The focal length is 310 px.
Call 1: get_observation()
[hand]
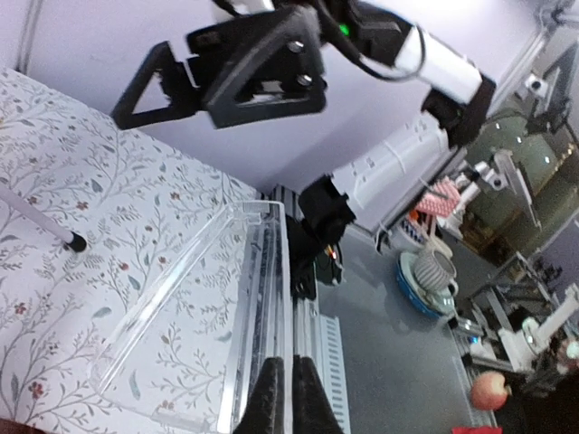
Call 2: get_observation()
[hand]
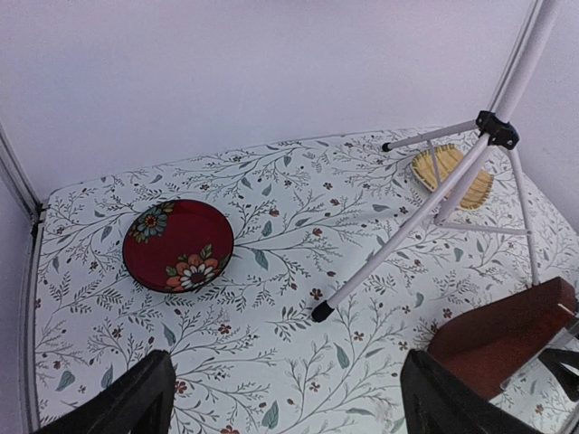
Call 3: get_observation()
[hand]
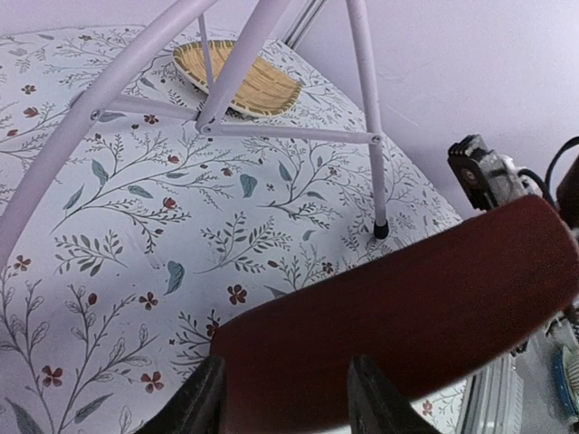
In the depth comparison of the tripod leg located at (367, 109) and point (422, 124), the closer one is the tripod leg located at (367, 109).
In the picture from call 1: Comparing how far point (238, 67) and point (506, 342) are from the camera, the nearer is point (238, 67).
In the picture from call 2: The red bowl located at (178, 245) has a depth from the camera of forty-two centimetres.
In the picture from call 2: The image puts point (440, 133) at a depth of forty-three centimetres.
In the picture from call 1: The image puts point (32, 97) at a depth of forty-five centimetres.
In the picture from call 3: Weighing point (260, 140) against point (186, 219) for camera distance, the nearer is point (186, 219).
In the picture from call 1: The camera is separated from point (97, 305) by twenty-nine centimetres.
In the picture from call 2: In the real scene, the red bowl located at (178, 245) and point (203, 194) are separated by eleven centimetres, point to point.
